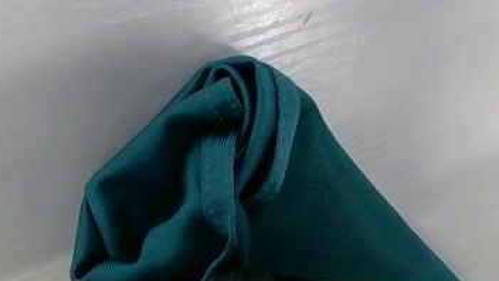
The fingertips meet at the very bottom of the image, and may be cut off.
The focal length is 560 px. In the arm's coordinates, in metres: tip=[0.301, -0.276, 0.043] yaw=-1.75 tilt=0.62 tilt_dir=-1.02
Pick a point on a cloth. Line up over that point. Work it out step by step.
Cloth: pixel (238, 176)
Spot straight below the gripper: (198, 221)
Gap right in the picture ≈ 0.001 m
Gap up in the picture ≈ 0.026 m
Picture right, in the arm's axes = (cos(yaw), sin(yaw)) = (cos(-1.75), sin(-1.75)) = (-0.178, -0.984)
Picture up, in the arm's axes = (-sin(yaw), cos(yaw)) = (0.984, -0.178)
Move = gap right × picture right + gap up × picture up = 0.001 × (-0.178, -0.984) + 0.026 × (0.984, -0.178) = (0.025, -0.006) m
Target = tip + move = (0.301, -0.276) + (0.025, -0.006) = (0.326, -0.282) m
Length of the move = √(0.025² + (-0.006)²) = 0.026 m
Lined up already (within 0.02 m)? 0.026 ≥ 0.02, so no
